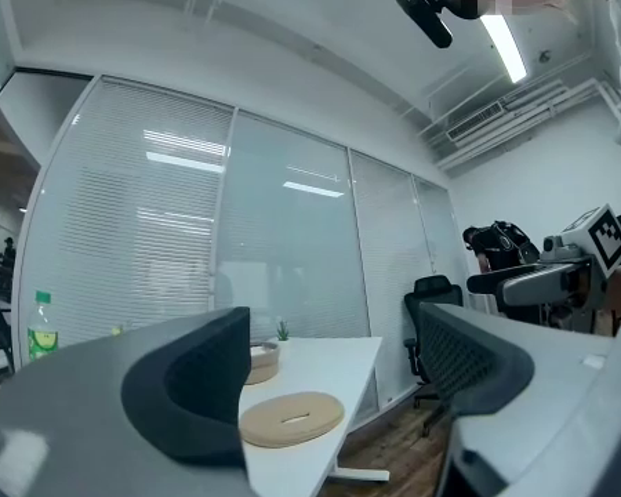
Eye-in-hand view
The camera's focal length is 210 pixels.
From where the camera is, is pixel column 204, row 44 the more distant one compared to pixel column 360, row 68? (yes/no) no
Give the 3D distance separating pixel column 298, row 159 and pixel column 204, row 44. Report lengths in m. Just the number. 1.36
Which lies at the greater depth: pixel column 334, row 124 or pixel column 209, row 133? pixel column 334, row 124
